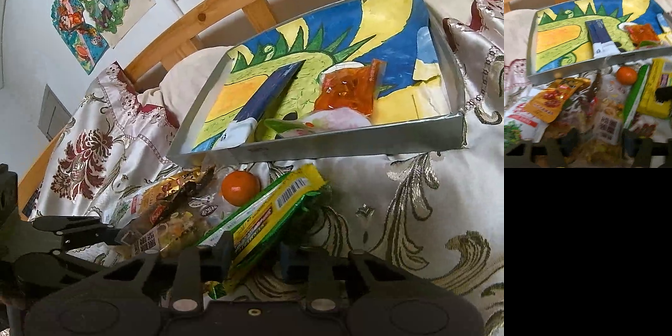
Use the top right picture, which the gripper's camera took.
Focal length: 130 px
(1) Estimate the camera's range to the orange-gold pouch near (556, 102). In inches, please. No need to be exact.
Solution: Around 7 in.
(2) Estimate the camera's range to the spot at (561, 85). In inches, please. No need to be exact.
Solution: Around 8 in.
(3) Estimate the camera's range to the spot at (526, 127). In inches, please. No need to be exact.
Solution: Around 6 in.
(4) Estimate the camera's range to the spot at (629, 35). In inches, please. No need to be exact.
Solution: Around 11 in.
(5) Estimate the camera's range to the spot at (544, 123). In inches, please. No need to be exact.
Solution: Around 6 in.
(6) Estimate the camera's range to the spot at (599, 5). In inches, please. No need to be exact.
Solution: Around 14 in.
